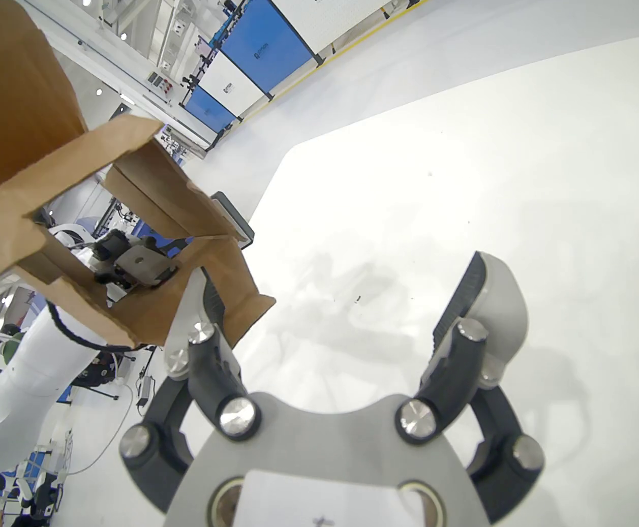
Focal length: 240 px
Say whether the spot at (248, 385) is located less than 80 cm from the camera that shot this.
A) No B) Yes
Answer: B) Yes
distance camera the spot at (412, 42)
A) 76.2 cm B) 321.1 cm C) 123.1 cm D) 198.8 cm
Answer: D) 198.8 cm
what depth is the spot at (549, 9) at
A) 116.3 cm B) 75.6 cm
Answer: A) 116.3 cm
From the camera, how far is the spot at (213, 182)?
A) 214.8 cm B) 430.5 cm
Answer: B) 430.5 cm
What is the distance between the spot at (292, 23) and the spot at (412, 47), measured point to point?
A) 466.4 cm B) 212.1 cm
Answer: B) 212.1 cm
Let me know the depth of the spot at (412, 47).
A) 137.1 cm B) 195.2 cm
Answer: B) 195.2 cm
